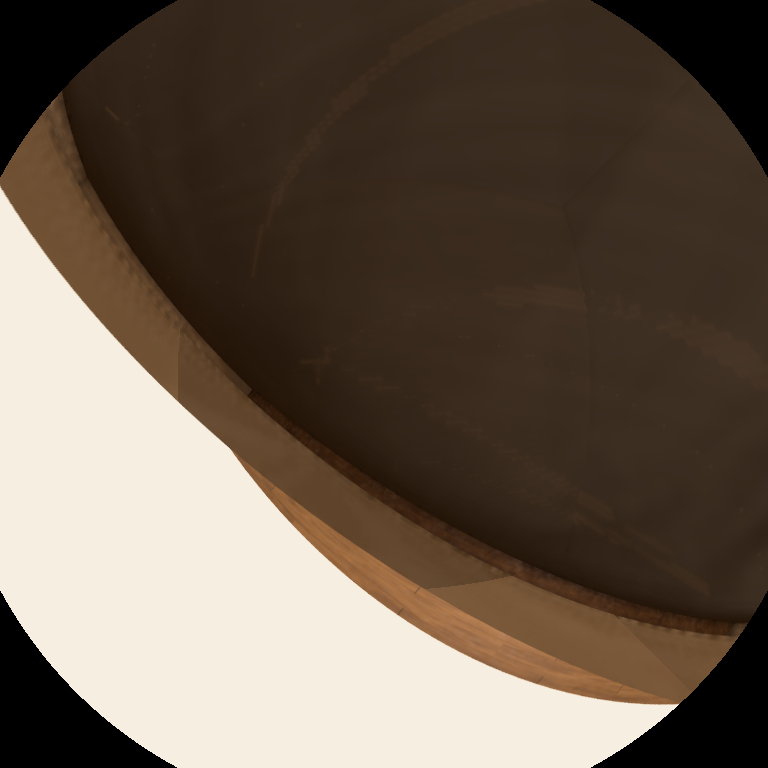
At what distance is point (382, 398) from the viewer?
0.996 feet

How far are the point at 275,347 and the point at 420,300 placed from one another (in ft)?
1.188

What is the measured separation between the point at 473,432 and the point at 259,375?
37.92 inches

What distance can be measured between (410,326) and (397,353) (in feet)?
0.131

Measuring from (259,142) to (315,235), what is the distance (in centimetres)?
7.4

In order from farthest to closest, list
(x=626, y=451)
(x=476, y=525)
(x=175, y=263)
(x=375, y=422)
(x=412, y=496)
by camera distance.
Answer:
(x=412, y=496) → (x=476, y=525) → (x=175, y=263) → (x=375, y=422) → (x=626, y=451)

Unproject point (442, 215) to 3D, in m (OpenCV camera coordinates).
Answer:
(0.024, -0.068, 0.089)

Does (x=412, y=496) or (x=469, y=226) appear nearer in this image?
(x=469, y=226)

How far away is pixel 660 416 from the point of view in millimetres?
80

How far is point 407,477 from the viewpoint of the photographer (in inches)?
27.51

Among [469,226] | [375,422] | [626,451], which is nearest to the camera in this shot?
[469,226]

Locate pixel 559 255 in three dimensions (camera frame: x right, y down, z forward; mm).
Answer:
(63, -46, 72)

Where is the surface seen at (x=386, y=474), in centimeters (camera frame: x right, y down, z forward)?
(0.9, 34.3, 95.5)

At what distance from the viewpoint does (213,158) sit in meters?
0.116

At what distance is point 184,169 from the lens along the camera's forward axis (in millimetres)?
141

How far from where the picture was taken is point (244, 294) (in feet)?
1.030

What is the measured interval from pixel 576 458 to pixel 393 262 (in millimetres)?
186

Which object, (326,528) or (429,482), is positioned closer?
(429,482)

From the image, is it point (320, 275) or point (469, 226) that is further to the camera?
point (320, 275)

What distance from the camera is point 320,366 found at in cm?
35.3

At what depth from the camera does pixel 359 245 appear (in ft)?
0.429

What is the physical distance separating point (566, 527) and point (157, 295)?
287.9 cm

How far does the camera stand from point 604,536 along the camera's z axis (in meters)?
0.223
